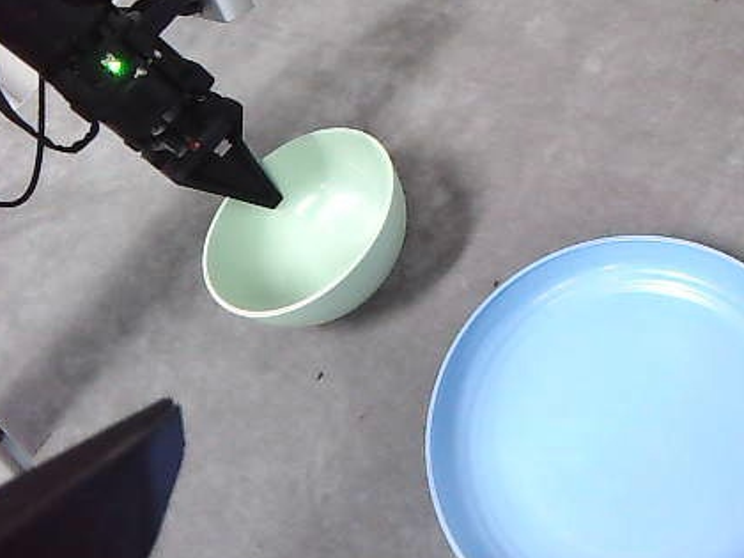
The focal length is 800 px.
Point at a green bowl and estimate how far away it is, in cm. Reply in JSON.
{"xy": [307, 261], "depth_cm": 52.3}
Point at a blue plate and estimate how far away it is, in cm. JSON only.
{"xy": [606, 491], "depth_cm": 38.5}
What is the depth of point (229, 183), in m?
0.49
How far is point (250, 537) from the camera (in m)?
0.45
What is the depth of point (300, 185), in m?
0.53
